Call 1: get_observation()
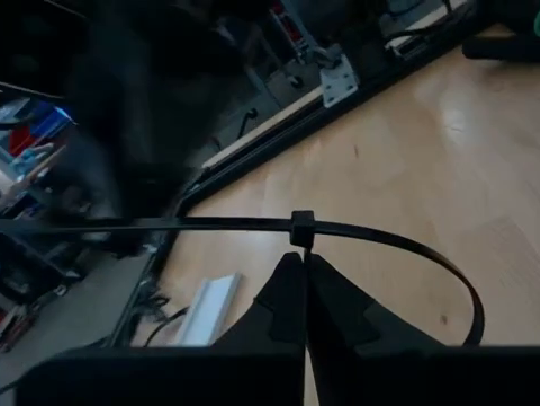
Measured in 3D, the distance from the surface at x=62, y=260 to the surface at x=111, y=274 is 71.8 centimeters.
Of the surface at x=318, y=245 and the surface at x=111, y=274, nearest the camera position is the surface at x=318, y=245.
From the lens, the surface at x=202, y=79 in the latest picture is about 14.3 centimeters away.
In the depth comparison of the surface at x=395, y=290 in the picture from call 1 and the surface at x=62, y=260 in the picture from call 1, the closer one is the surface at x=395, y=290 in the picture from call 1.
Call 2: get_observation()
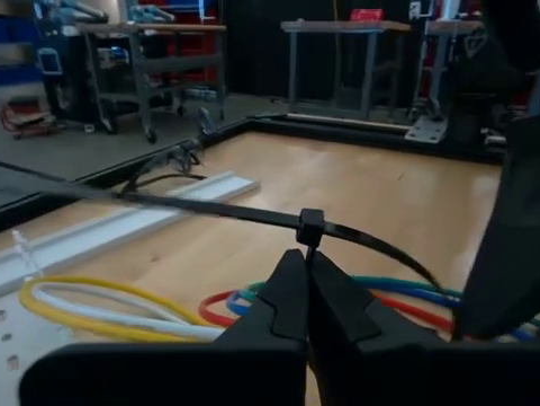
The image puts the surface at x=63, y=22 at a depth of 312.8 centimeters.
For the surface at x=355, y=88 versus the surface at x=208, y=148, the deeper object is the surface at x=355, y=88.
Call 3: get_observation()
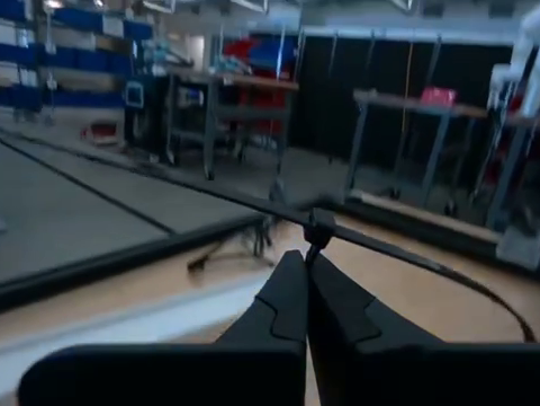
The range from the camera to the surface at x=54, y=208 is 241.0 centimeters.
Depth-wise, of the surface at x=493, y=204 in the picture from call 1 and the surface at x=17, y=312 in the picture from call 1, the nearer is the surface at x=493, y=204 in the picture from call 1.
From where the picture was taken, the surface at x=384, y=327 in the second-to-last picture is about 6.3 centimeters away.
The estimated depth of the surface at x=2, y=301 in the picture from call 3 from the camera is 29.0 centimeters.
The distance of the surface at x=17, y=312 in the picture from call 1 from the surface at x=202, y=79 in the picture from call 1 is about 396.5 centimeters.
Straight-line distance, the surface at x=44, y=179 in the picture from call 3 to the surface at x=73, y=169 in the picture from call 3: 32.8 centimeters.
